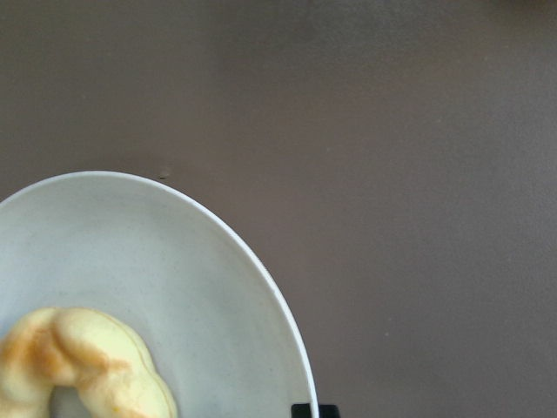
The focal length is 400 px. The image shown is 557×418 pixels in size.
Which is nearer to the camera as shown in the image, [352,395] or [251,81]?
[352,395]

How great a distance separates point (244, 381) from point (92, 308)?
3.43 inches

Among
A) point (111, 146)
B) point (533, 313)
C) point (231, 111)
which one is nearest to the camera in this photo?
point (533, 313)

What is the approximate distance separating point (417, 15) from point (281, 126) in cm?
8.7

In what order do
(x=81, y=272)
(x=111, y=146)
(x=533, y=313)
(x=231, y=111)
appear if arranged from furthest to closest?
(x=111, y=146) → (x=231, y=111) → (x=81, y=272) → (x=533, y=313)

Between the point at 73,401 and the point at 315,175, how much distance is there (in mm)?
164

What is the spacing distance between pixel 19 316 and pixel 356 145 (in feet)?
0.646

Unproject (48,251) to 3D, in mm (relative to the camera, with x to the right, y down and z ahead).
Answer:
(-118, 22, 205)

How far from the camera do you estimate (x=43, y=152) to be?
0.261 meters

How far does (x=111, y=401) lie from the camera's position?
0.574ft

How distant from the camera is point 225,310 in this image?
186 mm

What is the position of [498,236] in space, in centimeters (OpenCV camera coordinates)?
(10.1, 1.3, 18.6)

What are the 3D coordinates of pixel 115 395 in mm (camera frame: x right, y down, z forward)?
(-72, 82, 176)

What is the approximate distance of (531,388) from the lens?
0.178 metres

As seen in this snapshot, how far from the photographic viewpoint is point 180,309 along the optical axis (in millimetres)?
195

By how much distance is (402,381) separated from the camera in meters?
0.194

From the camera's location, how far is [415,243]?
19.5 cm

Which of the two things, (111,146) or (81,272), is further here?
(111,146)

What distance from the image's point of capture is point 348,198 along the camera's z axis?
0.206 meters

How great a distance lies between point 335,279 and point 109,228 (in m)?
0.115

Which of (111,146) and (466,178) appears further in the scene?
(111,146)

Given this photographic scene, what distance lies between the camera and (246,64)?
22.5 cm

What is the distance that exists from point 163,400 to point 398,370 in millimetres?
111
